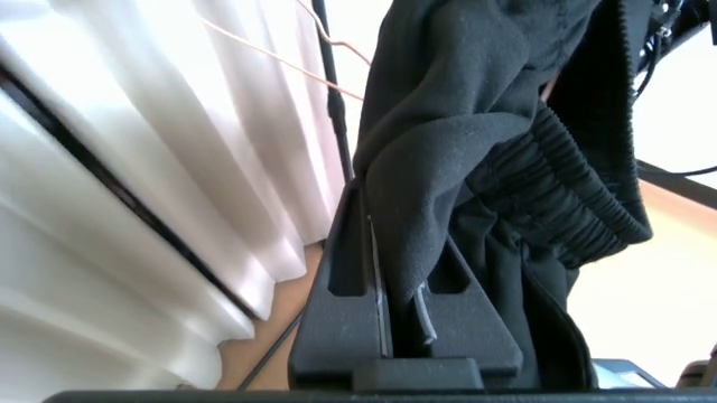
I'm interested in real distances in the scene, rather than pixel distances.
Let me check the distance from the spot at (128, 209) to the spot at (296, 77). 434 mm
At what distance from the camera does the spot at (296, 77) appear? 817 mm
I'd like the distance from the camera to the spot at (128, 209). 635 mm
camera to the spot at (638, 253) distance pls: 1264 mm
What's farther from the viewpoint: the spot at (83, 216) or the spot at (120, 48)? the spot at (83, 216)
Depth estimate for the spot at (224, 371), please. 1204 mm
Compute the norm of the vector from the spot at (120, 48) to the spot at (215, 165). 292 mm
